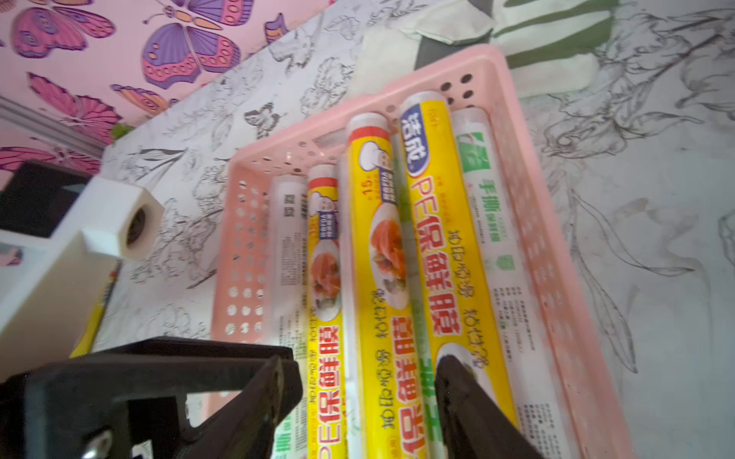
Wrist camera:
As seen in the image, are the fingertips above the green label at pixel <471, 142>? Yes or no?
No

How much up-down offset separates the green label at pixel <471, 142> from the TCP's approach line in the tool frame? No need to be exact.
Up by 52mm

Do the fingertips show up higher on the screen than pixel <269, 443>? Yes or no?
Yes

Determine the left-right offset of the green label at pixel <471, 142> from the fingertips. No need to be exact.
Right by 83mm

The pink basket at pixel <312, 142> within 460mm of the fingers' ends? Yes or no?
Yes

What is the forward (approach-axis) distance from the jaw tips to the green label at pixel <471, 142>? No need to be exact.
142mm

